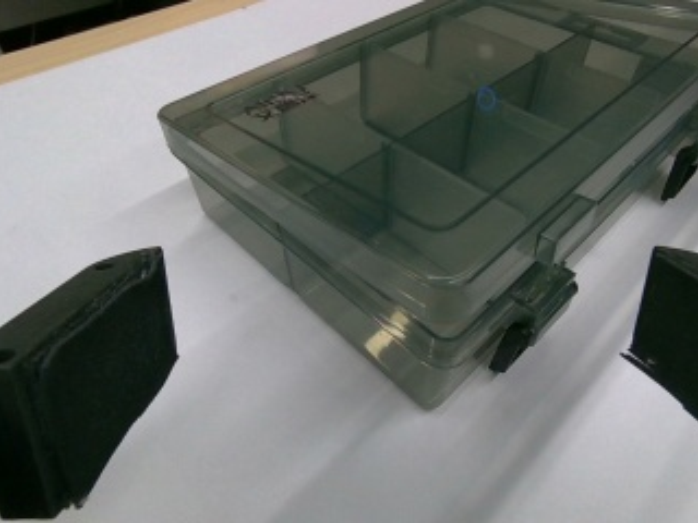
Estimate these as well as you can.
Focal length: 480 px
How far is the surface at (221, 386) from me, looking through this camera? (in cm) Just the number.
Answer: 15.0
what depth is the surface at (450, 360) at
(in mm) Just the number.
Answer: 113
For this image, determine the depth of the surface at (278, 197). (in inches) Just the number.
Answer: 5.1
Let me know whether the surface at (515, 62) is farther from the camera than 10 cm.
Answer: yes
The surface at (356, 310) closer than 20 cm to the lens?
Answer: yes
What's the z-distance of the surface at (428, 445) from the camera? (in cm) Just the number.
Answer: 13.4
